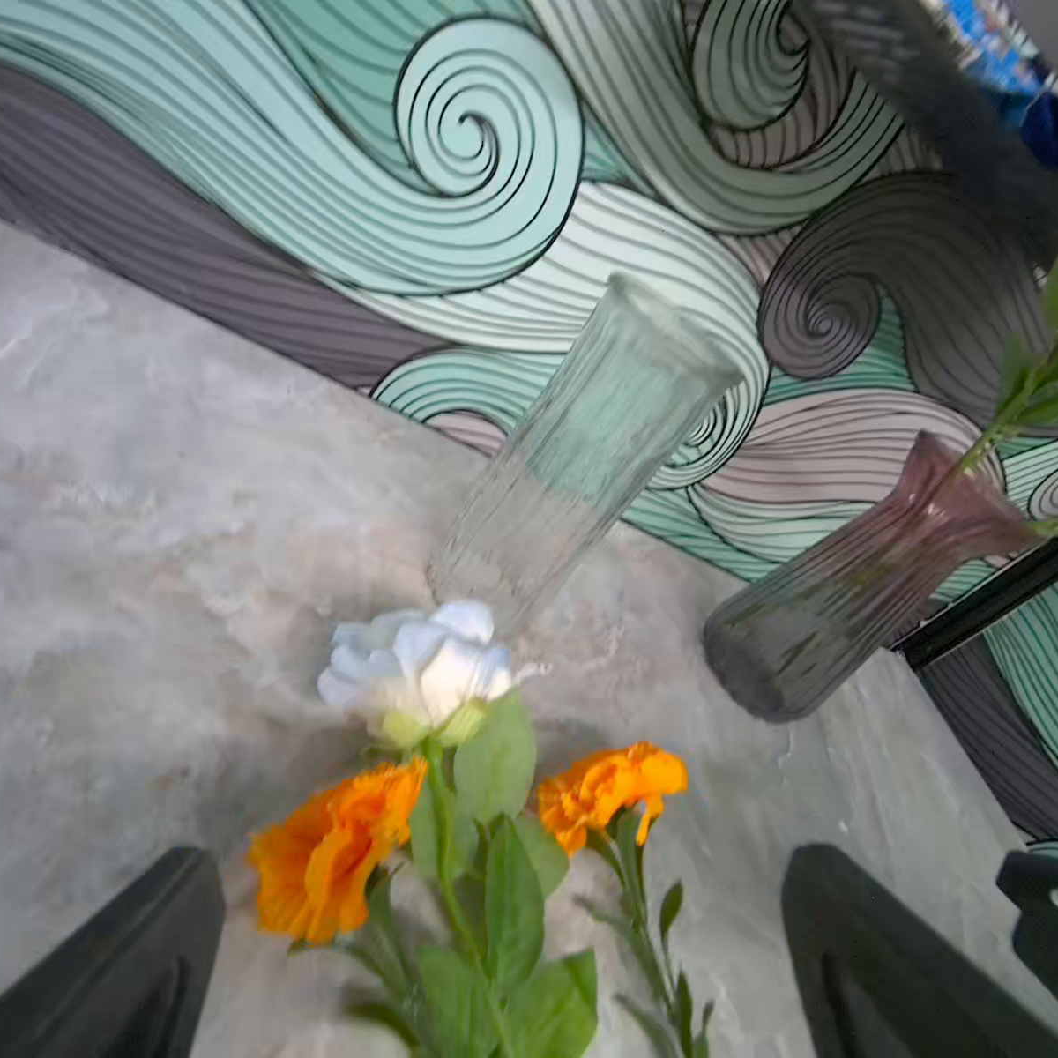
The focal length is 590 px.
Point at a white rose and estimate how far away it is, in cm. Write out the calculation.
Location: (414, 666)
Edge pixels: (319, 693), (510, 664)
Size in pixels = sqrt((510 - 319)^2 + (693 - 664)^2) = 193 px
Actual size: about 8.6 cm
Depth = focal length * actual size / size in pixels = 590 * 8.6 / 193 = 26.3 cm
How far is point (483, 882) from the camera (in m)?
0.26
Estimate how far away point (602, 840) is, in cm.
30.2
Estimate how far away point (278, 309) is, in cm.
46.5
